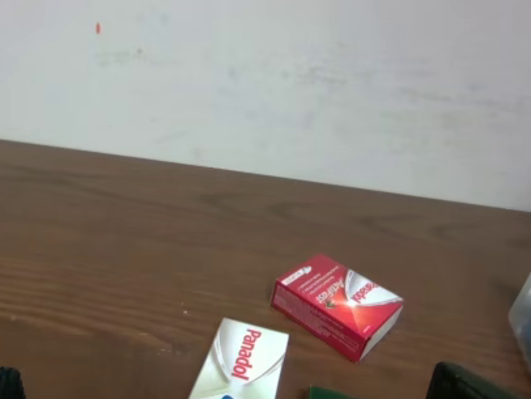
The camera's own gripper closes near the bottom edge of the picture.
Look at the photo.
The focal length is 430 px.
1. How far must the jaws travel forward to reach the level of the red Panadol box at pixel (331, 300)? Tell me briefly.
Something like 21.5cm.
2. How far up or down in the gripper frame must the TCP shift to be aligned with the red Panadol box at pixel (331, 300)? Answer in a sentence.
It's 12.4cm down.
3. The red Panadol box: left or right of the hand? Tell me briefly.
Right.
